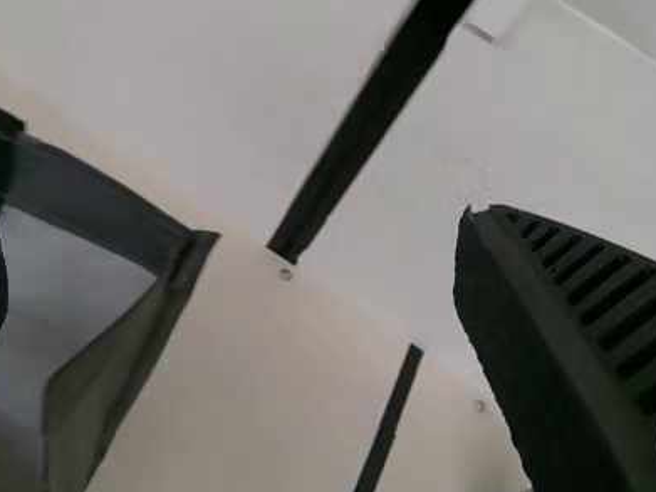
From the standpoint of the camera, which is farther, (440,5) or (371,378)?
(371,378)

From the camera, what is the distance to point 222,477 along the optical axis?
586 millimetres

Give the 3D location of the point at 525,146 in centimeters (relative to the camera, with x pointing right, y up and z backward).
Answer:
(16.6, 8.4, -56.2)

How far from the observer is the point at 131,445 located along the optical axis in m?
0.56

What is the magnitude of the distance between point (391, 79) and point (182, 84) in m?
0.22

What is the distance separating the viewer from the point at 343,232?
0.70 meters

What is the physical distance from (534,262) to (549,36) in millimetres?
453

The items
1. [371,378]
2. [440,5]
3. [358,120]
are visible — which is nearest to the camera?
[440,5]

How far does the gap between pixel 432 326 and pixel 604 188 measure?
25.1 cm

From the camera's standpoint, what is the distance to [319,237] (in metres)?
0.72

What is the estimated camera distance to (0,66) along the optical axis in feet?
2.40

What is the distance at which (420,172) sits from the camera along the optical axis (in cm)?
61.6

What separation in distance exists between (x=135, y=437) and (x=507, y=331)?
53.4cm

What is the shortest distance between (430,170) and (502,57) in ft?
0.42

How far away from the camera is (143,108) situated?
27.34 inches

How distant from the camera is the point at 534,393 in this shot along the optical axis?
0.289 feet

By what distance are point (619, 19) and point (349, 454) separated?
0.48 meters

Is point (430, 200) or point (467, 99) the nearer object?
point (467, 99)

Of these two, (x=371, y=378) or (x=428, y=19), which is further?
(x=371, y=378)

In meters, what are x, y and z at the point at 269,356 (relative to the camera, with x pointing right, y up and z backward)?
(-0.060, -0.110, -0.675)

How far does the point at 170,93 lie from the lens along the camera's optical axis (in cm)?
66.7

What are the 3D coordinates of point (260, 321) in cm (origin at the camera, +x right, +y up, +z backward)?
(-7.0, -7.8, -69.5)

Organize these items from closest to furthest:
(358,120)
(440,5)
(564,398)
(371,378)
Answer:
(564,398), (440,5), (358,120), (371,378)
